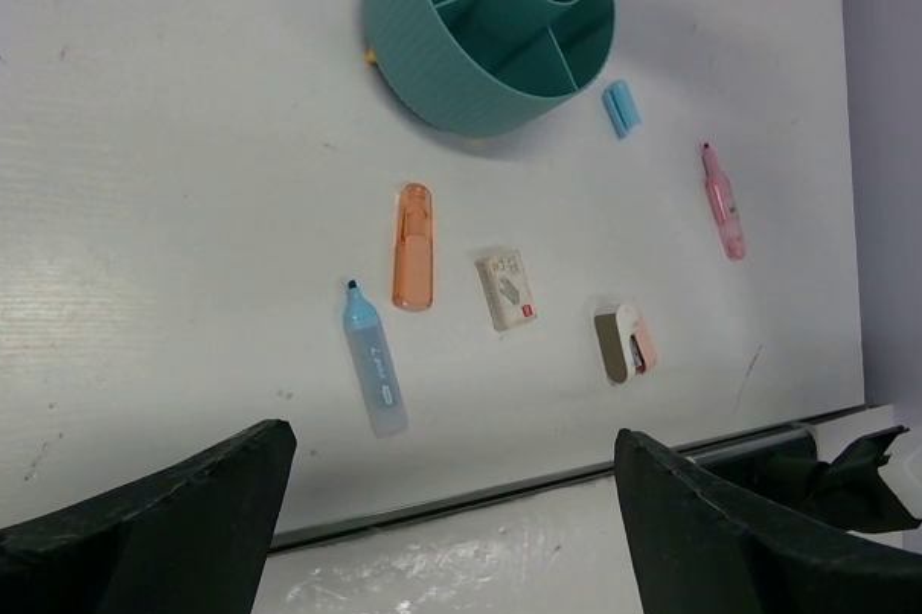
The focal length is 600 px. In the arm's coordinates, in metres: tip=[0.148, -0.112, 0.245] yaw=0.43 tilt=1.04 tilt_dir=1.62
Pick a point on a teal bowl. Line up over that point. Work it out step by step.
Teal bowl: pixel (465, 84)
Spot straight below the gripper: (243, 413)
Error right in the picture ≈ 0.101 m
Error up in the picture ≈ 0.192 m
Picture right, in the arm's axes = (cos(yaw), sin(yaw)) = (cos(0.43), sin(0.43)) = (0.909, 0.417)
Picture up, in the arm's axes = (-sin(yaw), cos(yaw)) = (-0.417, 0.909)
Move = error right × picture right + error up × picture up = 0.101 × (0.909, 0.417) + 0.192 × (-0.417, 0.909) = (0.012, 0.217) m
Goal = tip + move = (0.148, -0.112) + (0.012, 0.217) = (0.160, 0.105) m
Distance to move = √(0.012² + 0.217²) = 0.217 m
Already lined up (within 0.02 m)? 0.217 ≥ 0.02, so no
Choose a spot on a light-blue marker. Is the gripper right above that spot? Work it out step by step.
Light-blue marker: pixel (360, 320)
Spot straight below the gripper: (243, 413)
Error right in the picture ≈ 0.067 m
Error up in the picture ≈ 0.058 m
Picture right, in the arm's axes = (cos(yaw), sin(yaw)) = (cos(0.43), sin(0.43)) = (0.909, 0.417)
Picture up, in the arm's axes = (-sin(yaw), cos(yaw)) = (-0.417, 0.909)
Move = error right × picture right + error up × picture up = 0.067 × (0.909, 0.417) + 0.058 × (-0.417, 0.909) = (0.037, 0.081) m
Goal = tip + move = (0.148, -0.112) + (0.037, 0.081) = (0.185, -0.031) m
Distance to move = √(0.037² + 0.081²) = 0.089 m
Lined up (within 0.02 m)? 0.089 ≥ 0.02, so no
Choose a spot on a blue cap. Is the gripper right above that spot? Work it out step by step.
Blue cap: pixel (617, 98)
Spot straight below the gripper: (243, 413)
Error right in the picture ≈ 0.286 m
Error up in the picture ≈ 0.262 m
Picture right, in the arm's axes = (cos(yaw), sin(yaw)) = (cos(0.43), sin(0.43)) = (0.909, 0.417)
Picture up, in the arm's axes = (-sin(yaw), cos(yaw)) = (-0.417, 0.909)
Move = error right × picture right + error up × picture up = 0.286 × (0.909, 0.417) + 0.262 × (-0.417, 0.909) = (0.151, 0.357) m
Goal = tip + move = (0.148, -0.112) + (0.151, 0.357) = (0.299, 0.245) m
Distance to move = √(0.151² + 0.357²) = 0.388 m
Lined up (within 0.02 m)? 0.388 ≥ 0.02, so no
